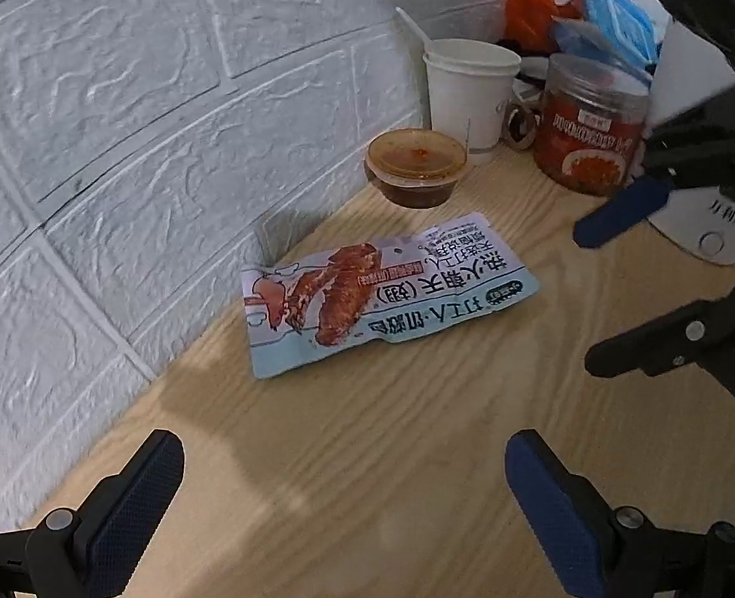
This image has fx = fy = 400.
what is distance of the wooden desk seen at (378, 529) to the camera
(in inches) Around 5.5 inches.
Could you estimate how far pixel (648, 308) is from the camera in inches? Around 8.0 inches.
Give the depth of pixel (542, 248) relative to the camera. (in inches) Around 9.2 inches.
